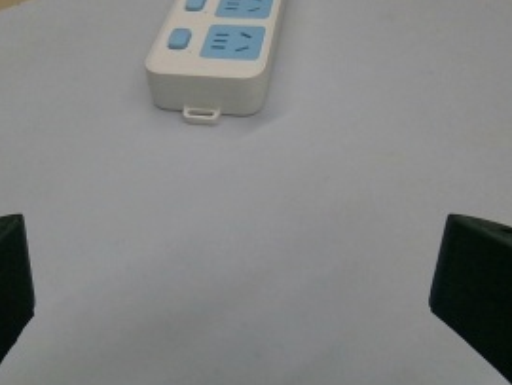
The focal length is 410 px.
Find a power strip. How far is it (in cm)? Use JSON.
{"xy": [211, 57], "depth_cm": 23.5}
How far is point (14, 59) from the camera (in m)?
0.31
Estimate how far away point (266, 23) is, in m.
0.25
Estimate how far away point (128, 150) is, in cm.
23.8
